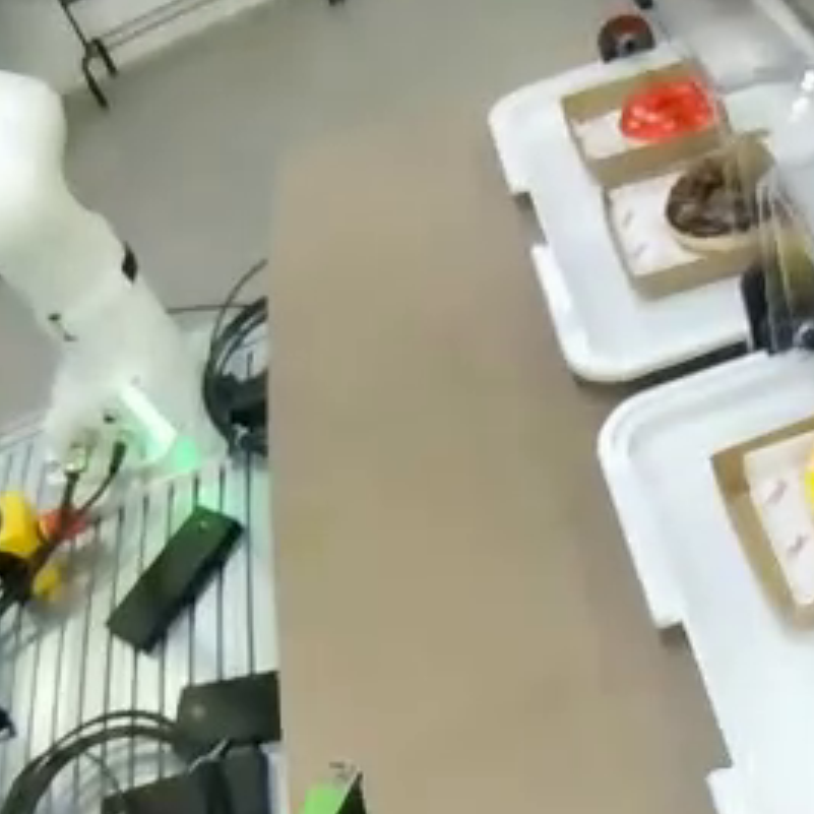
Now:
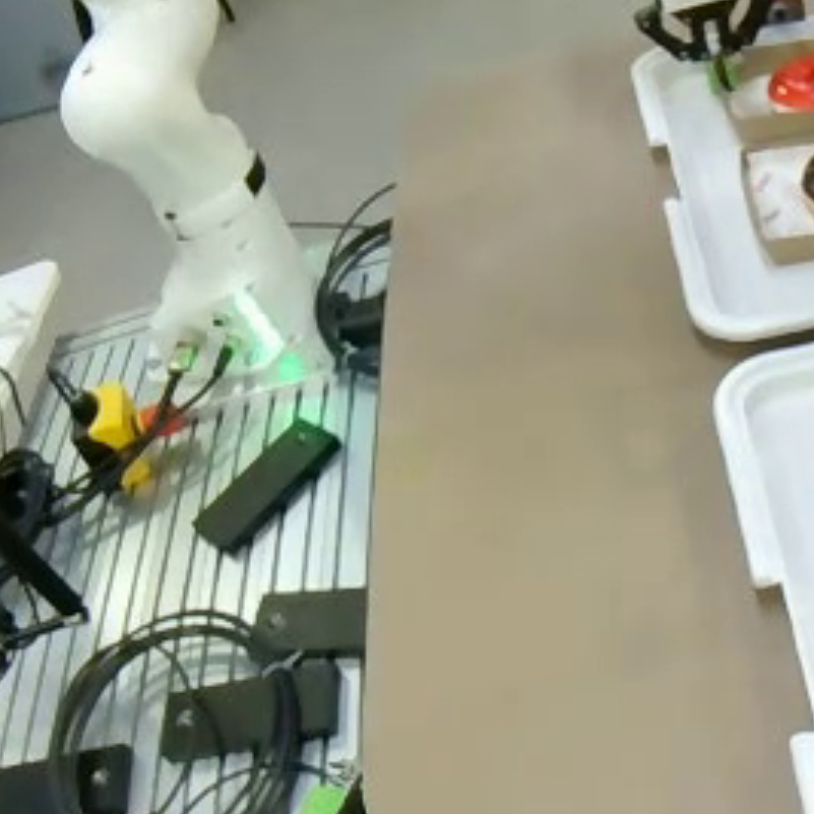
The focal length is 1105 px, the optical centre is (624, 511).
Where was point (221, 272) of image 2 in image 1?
[106, 369]
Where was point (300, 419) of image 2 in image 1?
[199, 506]
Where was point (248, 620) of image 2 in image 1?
[170, 716]
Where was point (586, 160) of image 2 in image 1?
[453, 215]
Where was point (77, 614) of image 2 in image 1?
[4, 728]
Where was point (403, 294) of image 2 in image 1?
[283, 370]
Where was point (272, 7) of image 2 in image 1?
[144, 88]
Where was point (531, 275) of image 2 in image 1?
[408, 338]
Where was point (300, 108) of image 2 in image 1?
[179, 187]
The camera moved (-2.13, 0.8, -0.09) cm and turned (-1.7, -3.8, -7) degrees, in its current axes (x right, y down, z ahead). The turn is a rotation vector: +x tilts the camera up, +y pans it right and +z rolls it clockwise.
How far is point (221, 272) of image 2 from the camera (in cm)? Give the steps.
Same point in image 1: (106, 369)
Lens distortion: too large to triangulate
Depth ≈ 102.3 cm
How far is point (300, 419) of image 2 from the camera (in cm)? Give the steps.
Same point in image 1: (199, 506)
Lens distortion: too large to triangulate
Depth ≈ 103.6 cm
